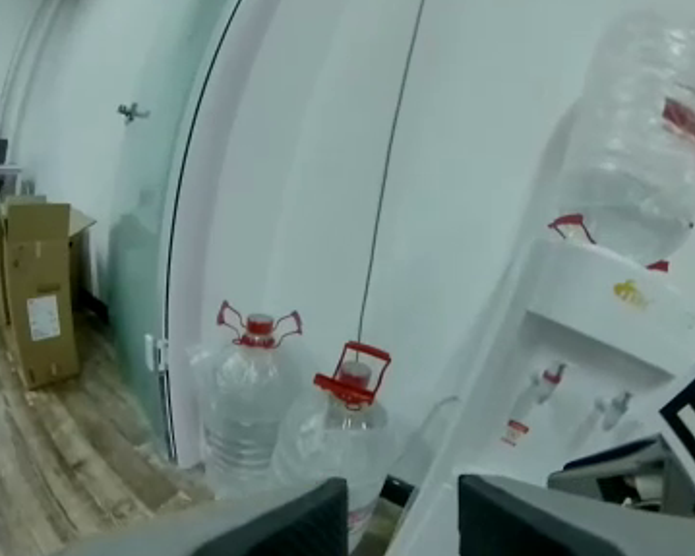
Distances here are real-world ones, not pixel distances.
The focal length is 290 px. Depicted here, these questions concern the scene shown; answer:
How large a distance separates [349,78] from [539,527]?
2.978ft

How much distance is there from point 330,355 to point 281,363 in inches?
6.14

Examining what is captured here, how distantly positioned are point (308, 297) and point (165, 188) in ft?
1.425

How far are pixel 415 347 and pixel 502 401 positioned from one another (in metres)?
0.322

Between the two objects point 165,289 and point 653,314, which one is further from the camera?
point 165,289

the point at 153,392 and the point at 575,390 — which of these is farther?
the point at 153,392

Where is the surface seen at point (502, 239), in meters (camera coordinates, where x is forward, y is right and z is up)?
(0.594, 0.336, 0.097)

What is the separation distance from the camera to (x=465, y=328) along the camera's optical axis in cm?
63.6

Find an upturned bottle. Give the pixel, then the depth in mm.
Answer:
[641, 140], 283 mm

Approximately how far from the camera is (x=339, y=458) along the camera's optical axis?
46.3cm

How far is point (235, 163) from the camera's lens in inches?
26.96

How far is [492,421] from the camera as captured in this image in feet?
1.262

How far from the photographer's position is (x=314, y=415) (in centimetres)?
51.1

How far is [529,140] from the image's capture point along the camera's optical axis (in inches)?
21.96

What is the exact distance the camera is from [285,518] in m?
0.066

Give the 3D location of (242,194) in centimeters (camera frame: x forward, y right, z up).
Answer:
(73.2, -25.8, 20.8)

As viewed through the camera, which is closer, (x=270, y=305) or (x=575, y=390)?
(x=575, y=390)

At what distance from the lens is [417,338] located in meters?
0.687
